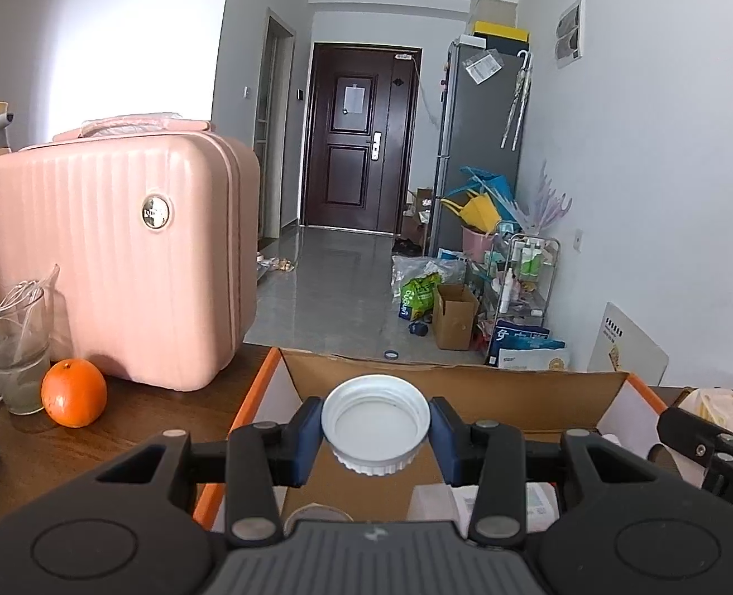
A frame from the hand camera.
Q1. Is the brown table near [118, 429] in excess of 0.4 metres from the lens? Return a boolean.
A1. false

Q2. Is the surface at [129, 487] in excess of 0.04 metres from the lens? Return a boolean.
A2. true

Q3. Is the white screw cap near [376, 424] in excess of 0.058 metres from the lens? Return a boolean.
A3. true

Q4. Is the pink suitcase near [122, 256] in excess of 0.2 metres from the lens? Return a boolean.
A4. true

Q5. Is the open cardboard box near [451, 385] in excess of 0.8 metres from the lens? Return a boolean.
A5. false

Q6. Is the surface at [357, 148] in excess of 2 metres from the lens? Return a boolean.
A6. true

